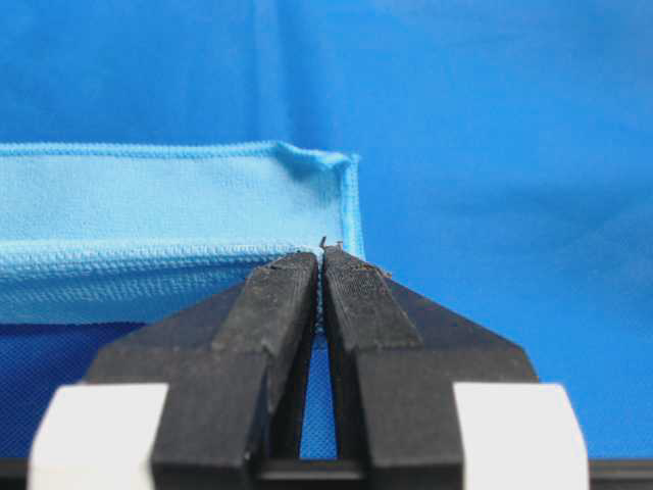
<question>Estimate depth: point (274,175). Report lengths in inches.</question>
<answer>9.4</answer>
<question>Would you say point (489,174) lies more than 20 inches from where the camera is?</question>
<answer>no</answer>
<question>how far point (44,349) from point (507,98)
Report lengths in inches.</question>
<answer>8.4</answer>
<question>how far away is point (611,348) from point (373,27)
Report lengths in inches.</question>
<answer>6.9</answer>
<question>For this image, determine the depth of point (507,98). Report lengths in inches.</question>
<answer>11.3</answer>
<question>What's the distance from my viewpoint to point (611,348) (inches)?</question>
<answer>9.3</answer>
